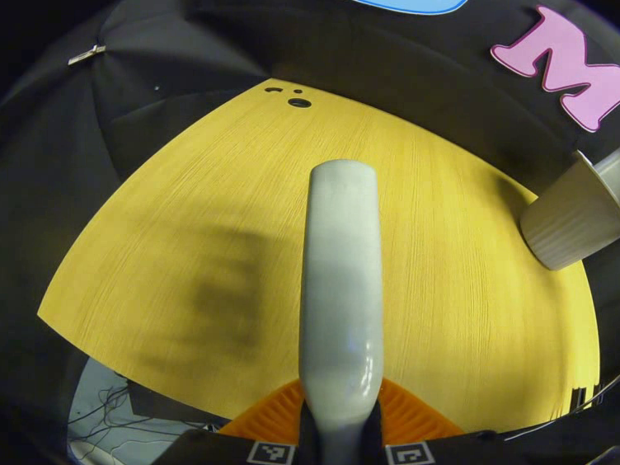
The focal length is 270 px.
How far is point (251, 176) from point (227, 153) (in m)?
0.077

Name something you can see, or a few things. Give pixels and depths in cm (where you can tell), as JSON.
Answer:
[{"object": "pale grey broom", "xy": [342, 287], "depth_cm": 10.9}, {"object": "white ribbed garbage bin", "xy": [573, 221]}, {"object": "yellow table", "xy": [470, 312], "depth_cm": 31.3}]

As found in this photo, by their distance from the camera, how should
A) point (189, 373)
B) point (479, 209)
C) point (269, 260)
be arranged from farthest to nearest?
point (479, 209), point (269, 260), point (189, 373)

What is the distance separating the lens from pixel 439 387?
0.237m

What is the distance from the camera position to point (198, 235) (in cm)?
30.1

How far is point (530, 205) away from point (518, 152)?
187mm

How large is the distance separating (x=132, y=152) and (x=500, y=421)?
88.5 cm

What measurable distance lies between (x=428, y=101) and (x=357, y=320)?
26.38 inches

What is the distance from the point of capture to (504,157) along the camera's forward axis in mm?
575

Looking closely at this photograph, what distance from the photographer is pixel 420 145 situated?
56.2cm

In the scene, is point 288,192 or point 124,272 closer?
point 124,272

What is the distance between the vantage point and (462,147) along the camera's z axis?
2.055 ft

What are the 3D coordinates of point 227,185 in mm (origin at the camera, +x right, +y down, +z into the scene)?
(-118, -78, 359)

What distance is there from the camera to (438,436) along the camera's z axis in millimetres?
59

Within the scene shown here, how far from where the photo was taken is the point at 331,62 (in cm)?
54.6

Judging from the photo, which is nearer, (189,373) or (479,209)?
(189,373)

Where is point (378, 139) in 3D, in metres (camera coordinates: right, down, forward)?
(0.140, -0.230, 0.523)

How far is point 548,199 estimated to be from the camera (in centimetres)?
41.2
